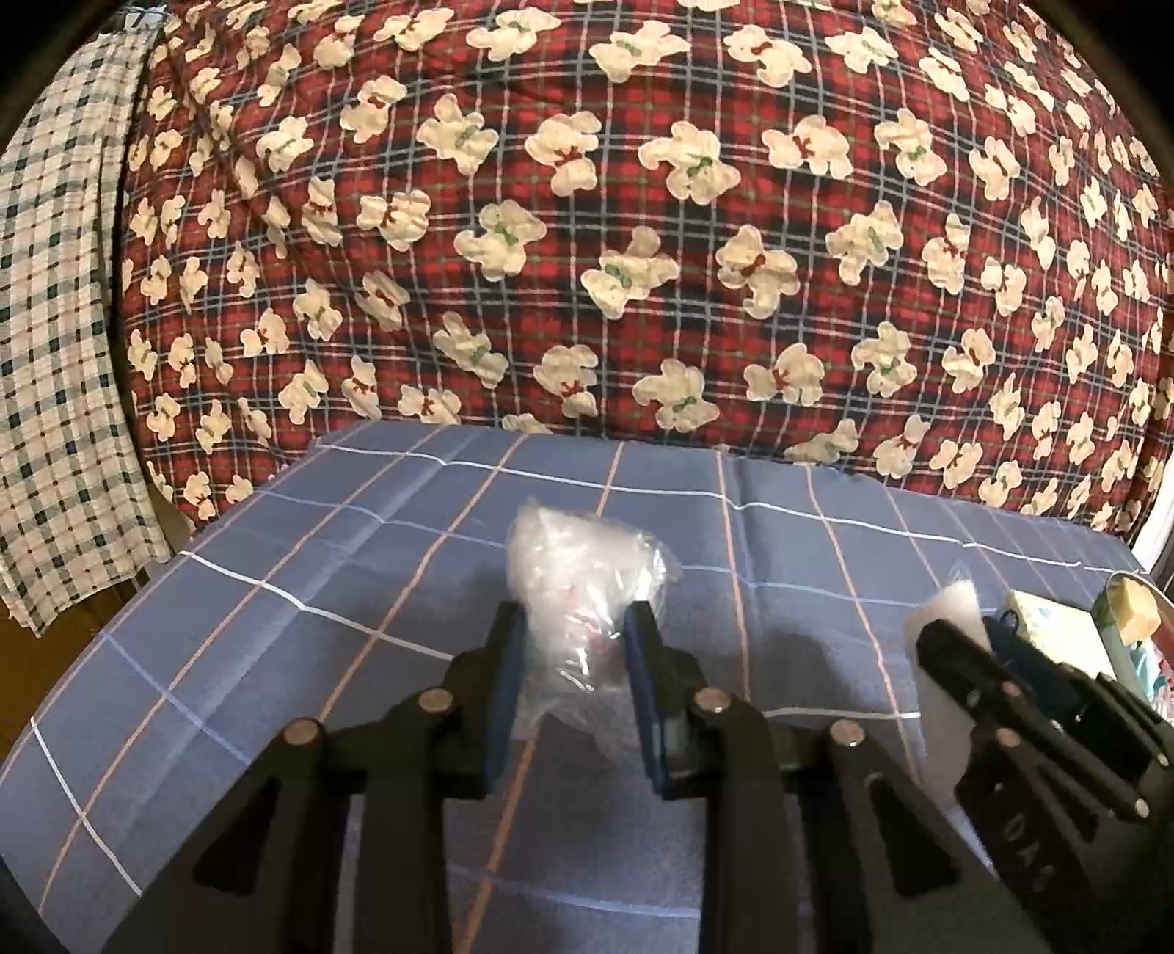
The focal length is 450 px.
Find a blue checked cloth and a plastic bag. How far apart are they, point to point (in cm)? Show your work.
Blue checked cloth: pixel (332, 597), depth ≈ 22.0 cm
Plastic bag: pixel (577, 571), depth ≈ 12.1 cm
Difference across the image ≈ 14.0 cm
Depth difference = 22.0 − 12.1 = 9.9 cm
Distance = √(difference across the image² + depth difference²) = √(14.0² + 9.9²) = 17.1 cm
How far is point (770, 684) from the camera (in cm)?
18.6
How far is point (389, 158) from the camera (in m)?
0.284
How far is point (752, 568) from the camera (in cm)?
26.3
